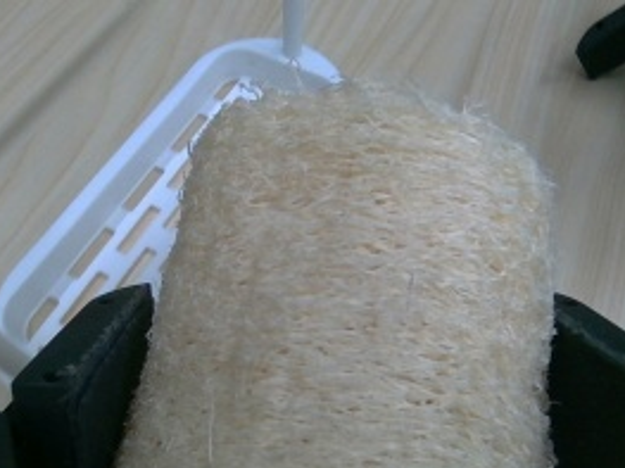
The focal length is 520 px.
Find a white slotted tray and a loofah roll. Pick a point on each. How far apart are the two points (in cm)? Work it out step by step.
White slotted tray: at (103, 248), depth: about 18.3 cm
Loofah roll: at (336, 445), depth: about 5.6 cm
Gap across the image: about 7.6 cm
Depth gap = 18.3 - 5.6 = 12.7 cm
Straight-line distance = sqrt(gap across the image^2 + depth gap^2) = sqrt(7.6^2 + 12.7^2) = 14.8 cm
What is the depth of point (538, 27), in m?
0.244
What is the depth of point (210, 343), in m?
0.065
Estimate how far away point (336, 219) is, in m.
0.066
